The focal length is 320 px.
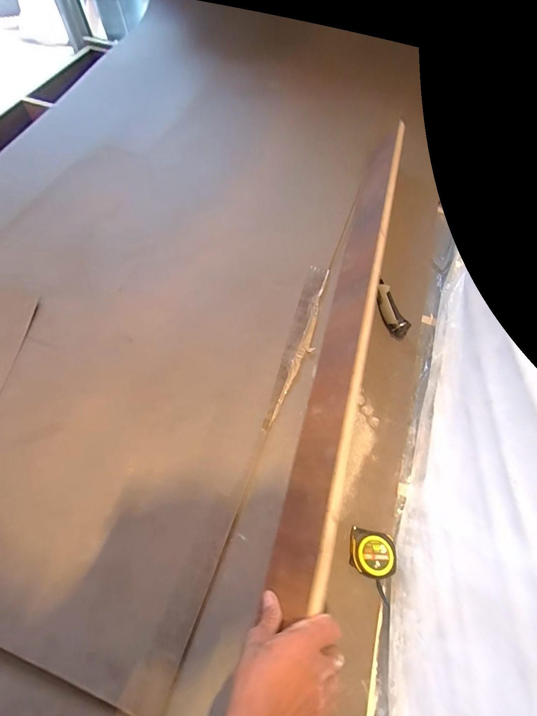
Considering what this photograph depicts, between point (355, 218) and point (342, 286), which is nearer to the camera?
point (342, 286)

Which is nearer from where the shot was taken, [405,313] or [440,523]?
[440,523]

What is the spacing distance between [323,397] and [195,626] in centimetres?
38.6

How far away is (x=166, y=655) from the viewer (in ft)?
1.418

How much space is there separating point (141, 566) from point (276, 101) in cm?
129.8

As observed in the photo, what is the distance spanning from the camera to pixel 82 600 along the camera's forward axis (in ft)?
1.480

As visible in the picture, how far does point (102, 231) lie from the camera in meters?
0.955

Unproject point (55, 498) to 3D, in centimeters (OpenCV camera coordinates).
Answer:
(-33.7, 22.2, 50.8)

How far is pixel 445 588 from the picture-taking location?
0.409m

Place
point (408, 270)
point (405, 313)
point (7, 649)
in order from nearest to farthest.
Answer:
point (7, 649), point (405, 313), point (408, 270)

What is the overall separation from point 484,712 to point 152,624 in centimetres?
39.7

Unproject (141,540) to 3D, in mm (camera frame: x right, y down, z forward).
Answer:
(-195, 280, 494)

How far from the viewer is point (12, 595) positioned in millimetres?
453

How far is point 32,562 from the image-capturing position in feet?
1.536

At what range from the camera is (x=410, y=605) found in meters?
0.442

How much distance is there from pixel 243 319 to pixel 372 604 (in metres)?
0.542

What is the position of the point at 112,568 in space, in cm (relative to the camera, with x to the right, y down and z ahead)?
(-22.9, 31.0, 47.3)

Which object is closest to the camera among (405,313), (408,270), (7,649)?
(7,649)

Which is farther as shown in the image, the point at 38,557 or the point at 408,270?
the point at 408,270

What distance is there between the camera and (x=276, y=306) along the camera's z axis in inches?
27.39

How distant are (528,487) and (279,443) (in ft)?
1.124

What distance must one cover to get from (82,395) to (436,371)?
2.159 feet

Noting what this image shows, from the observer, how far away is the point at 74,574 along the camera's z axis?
1.528 feet
